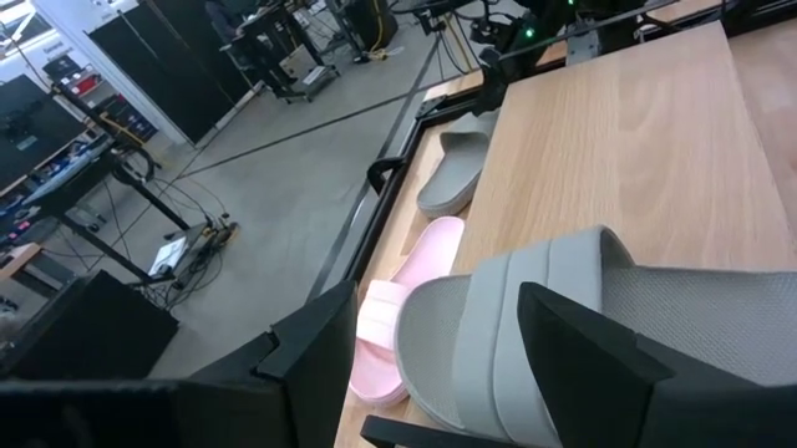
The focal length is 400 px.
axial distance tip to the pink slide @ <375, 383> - 24.7 cm.
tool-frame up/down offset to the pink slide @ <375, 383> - 24.5 cm down.
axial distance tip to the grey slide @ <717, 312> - 5.9 cm.
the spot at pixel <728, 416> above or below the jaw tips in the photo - Below.
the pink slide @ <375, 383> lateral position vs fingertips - 3.9 cm left.
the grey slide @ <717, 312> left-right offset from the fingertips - 13.1 cm right.
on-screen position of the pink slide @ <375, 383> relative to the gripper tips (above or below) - Below.
